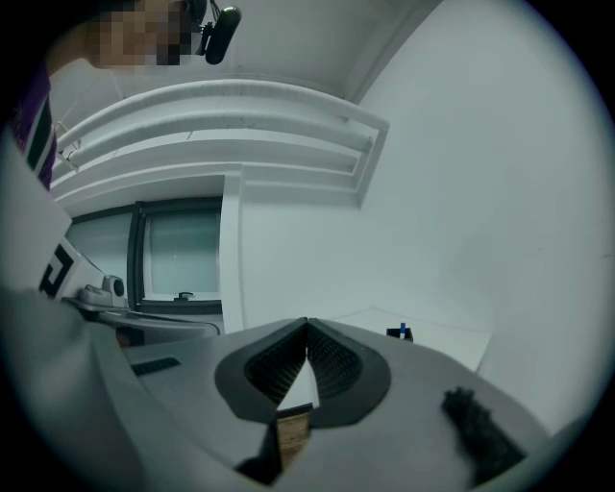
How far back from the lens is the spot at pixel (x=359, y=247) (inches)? Approx. 44.3 in
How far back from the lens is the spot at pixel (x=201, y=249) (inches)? Approx. 39.3 in
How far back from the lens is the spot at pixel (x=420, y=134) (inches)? Approx. 22.4 in
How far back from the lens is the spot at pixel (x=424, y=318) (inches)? Approx. 24.8 in
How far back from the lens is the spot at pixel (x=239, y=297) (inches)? Approx. 30.0 in
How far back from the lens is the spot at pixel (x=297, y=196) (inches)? Approx. 40.8 in
